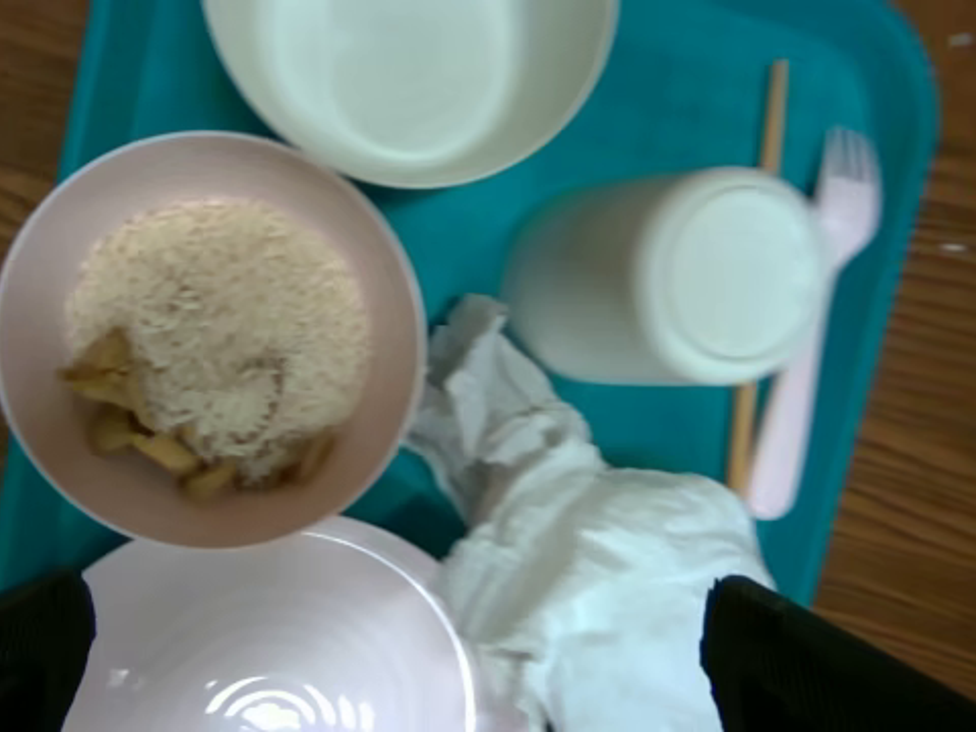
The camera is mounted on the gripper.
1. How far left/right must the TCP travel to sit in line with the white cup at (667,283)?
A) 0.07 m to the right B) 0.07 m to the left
A
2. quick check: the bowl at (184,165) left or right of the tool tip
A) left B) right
A
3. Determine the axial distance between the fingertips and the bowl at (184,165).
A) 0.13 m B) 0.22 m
A
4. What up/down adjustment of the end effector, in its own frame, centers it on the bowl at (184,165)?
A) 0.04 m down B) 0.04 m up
B
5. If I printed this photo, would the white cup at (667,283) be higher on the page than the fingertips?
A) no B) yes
B
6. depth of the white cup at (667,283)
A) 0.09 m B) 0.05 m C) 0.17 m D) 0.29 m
C
